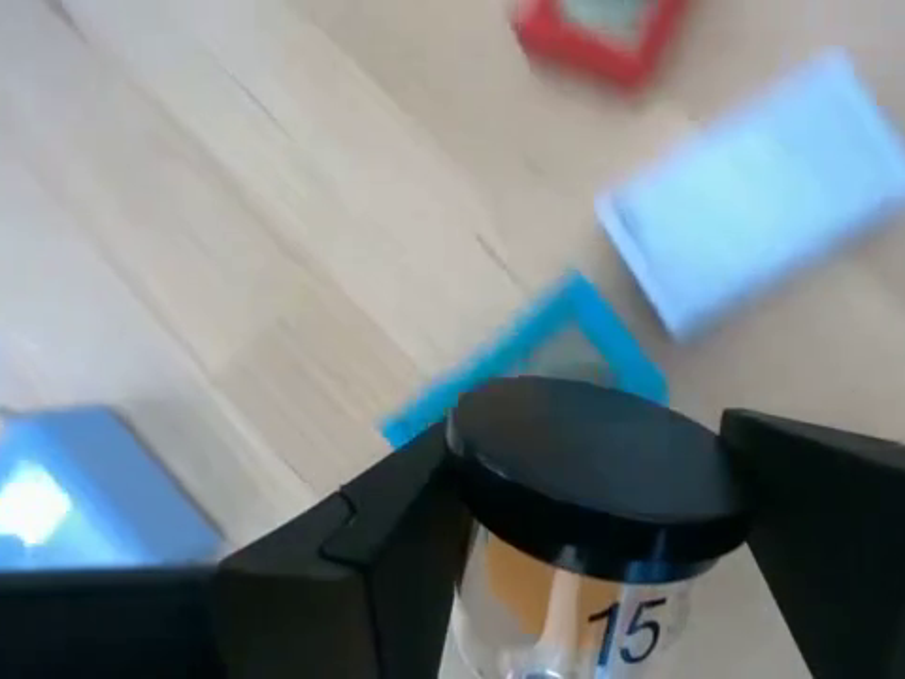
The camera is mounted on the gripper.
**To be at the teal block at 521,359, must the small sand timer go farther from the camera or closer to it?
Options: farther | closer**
farther

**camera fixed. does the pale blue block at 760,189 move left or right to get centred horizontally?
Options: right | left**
left

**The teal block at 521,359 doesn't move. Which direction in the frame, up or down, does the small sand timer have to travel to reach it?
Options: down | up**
up

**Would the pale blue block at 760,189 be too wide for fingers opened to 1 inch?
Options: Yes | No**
Yes

